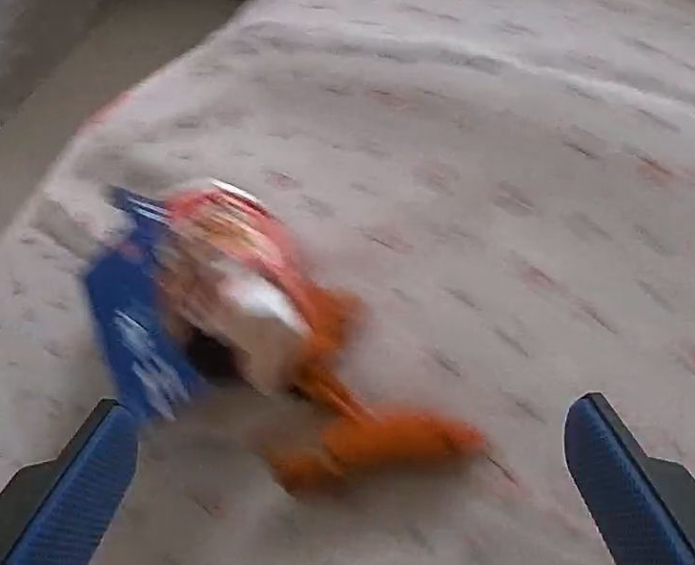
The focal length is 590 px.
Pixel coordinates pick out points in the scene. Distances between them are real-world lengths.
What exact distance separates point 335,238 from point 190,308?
0.10 meters

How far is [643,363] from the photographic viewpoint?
0.21 m

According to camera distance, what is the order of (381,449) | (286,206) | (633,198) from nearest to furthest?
(381,449) < (633,198) < (286,206)

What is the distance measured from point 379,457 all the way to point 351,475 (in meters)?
0.02

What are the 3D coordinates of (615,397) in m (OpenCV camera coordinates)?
(0.104, 0.046, 0.210)

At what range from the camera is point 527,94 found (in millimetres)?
286

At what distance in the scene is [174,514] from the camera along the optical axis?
256 millimetres

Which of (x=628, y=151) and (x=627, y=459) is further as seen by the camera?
(x=628, y=151)

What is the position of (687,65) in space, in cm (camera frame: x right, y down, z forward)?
(18.2, -11.3, 26.0)

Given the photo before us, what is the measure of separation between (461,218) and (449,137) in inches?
1.97

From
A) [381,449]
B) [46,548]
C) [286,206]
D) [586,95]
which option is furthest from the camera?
[286,206]

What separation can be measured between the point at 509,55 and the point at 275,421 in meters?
0.23

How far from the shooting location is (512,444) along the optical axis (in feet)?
0.71

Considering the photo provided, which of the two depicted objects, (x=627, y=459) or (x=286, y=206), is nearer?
(x=627, y=459)

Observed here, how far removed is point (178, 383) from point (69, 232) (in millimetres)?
217

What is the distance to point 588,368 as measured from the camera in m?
0.22

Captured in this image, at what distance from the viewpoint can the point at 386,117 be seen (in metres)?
0.32

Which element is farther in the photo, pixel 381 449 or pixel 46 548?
pixel 381 449

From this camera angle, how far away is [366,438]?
0.22 metres

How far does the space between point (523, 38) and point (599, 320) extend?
17.4 centimetres

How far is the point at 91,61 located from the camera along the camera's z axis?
1.13m

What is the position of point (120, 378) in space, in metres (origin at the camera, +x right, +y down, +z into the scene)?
(-0.097, 0.042, 0.238)

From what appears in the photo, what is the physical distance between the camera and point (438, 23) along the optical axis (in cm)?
34.2
